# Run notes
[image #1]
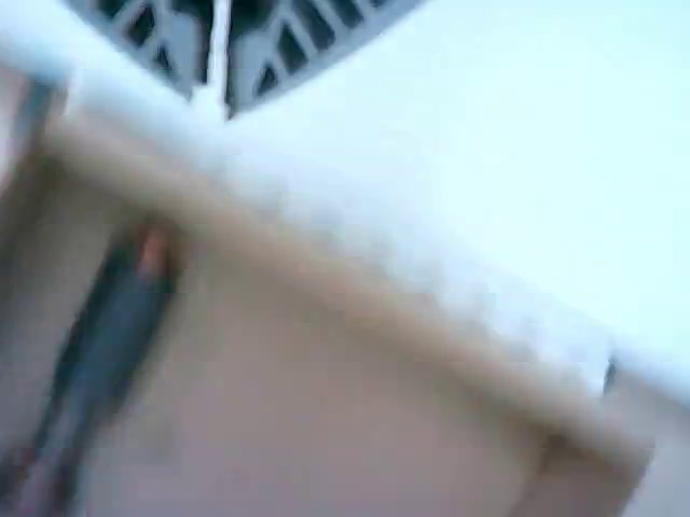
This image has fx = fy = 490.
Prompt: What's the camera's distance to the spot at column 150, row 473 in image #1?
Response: 25.9 centimeters

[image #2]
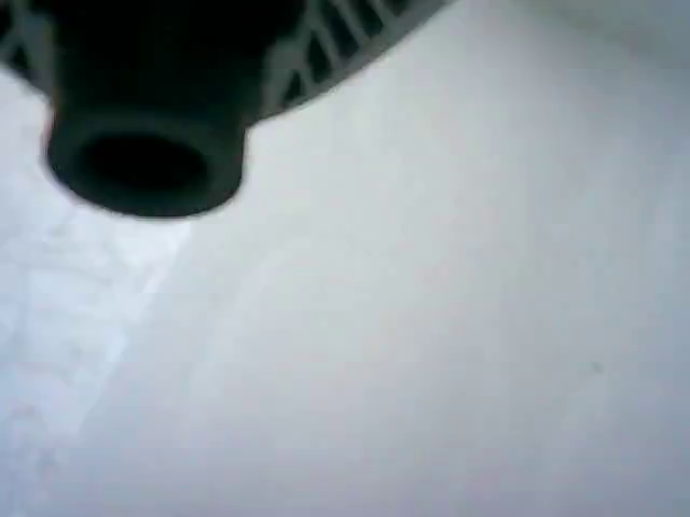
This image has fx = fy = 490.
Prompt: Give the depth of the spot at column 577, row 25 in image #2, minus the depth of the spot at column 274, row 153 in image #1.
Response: -7.6 centimeters

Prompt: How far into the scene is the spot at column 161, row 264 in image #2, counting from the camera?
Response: 23.2 centimeters

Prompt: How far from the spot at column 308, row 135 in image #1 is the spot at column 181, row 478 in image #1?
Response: 20.4 centimeters

